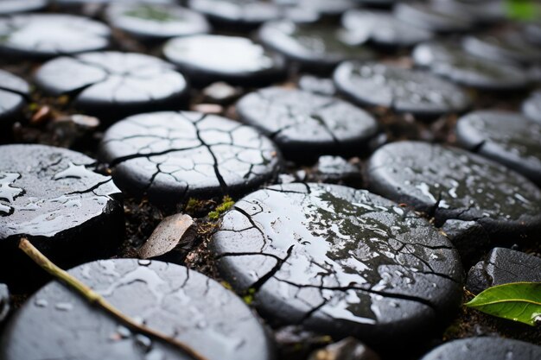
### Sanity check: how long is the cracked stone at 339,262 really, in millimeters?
150

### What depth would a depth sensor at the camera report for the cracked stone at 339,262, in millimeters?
448

